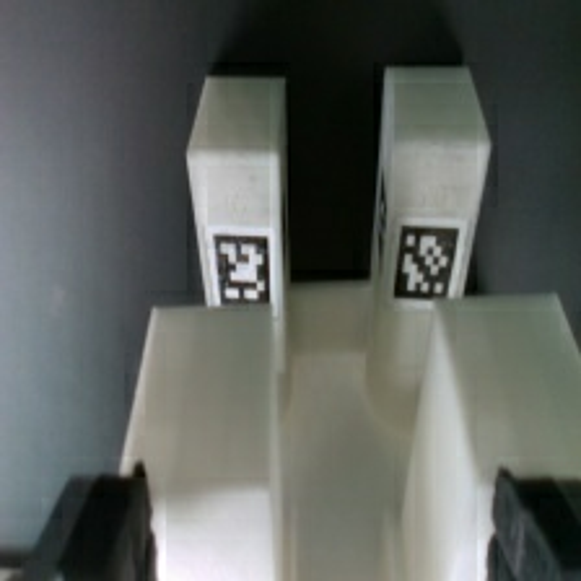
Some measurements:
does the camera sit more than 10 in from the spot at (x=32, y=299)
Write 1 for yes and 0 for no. 0
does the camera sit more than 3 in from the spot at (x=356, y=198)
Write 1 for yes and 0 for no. 1
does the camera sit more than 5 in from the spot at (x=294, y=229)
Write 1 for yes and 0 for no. 1
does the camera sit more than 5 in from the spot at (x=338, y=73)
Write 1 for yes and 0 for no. 1
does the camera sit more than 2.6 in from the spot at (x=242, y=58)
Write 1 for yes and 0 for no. 1
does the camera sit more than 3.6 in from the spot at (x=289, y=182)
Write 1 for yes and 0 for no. 1
